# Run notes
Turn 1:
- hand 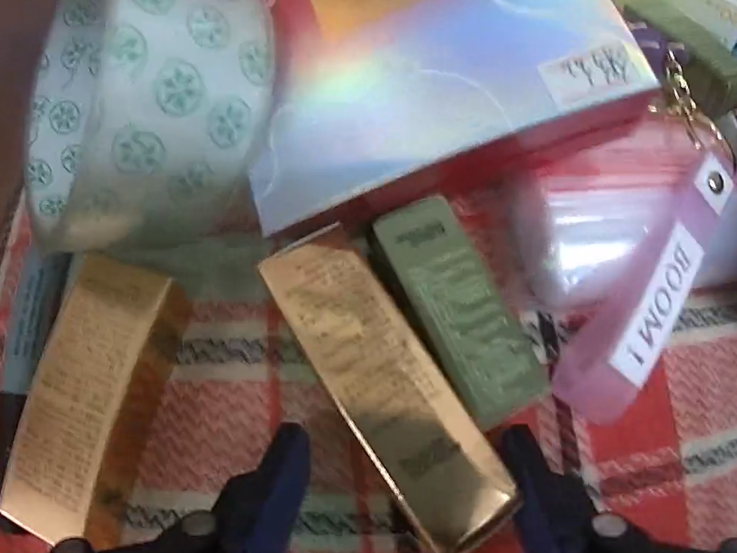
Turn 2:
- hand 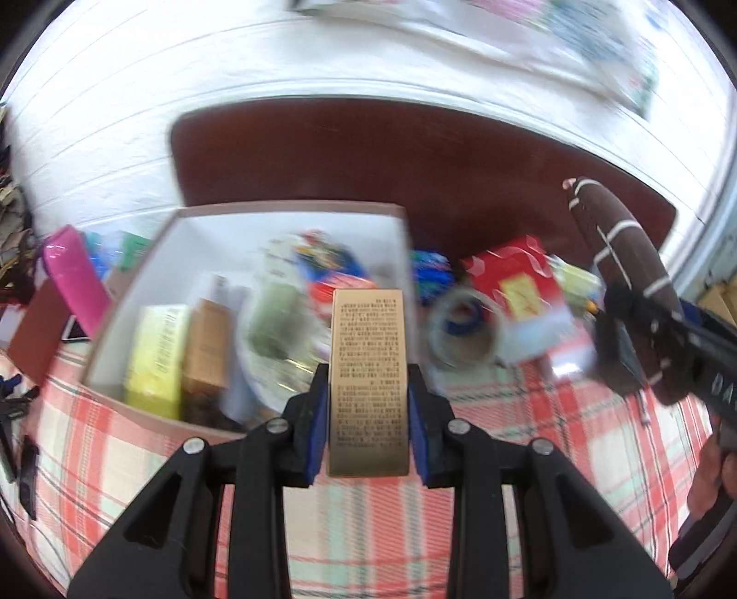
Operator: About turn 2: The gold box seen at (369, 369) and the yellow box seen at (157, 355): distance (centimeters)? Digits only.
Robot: 22.5
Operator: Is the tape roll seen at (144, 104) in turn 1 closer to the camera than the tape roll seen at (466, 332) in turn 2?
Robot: yep
